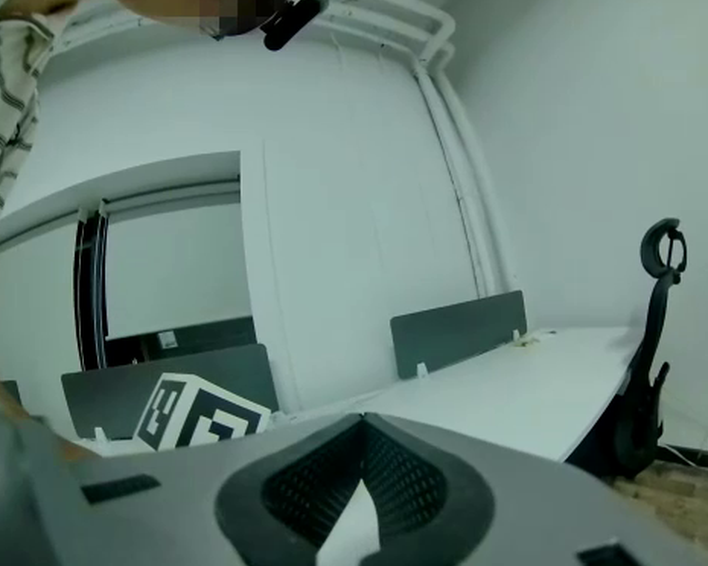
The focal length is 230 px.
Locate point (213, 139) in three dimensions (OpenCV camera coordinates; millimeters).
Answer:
(-599, -623, 831)

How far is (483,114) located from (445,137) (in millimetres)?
374

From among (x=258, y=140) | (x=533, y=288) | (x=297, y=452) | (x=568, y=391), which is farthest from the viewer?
(x=533, y=288)

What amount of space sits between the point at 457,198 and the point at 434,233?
1.023ft

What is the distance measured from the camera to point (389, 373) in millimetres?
883

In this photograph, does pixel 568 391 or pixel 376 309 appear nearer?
pixel 568 391

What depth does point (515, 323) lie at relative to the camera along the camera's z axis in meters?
1.00

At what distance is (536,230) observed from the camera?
1.03m

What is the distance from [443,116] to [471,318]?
4.211 ft

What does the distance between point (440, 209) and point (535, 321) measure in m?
0.81

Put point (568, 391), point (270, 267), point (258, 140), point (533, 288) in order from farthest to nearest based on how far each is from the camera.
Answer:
point (533, 288), point (258, 140), point (270, 267), point (568, 391)

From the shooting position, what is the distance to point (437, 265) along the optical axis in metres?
1.06

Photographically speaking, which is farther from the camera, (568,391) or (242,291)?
(242,291)

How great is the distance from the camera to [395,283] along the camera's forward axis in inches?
38.10

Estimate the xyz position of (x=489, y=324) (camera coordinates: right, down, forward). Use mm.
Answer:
(617, 184, 938)

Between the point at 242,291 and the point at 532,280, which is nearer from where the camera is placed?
the point at 242,291

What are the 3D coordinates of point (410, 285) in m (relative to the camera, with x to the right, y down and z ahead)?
(0.247, 0.008, 0.992)

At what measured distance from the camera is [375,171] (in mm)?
1050

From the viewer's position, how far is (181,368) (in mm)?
575

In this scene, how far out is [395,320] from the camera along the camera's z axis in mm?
802

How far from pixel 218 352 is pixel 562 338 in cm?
137.1

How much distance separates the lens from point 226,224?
0.96 m

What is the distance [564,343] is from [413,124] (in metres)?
1.40
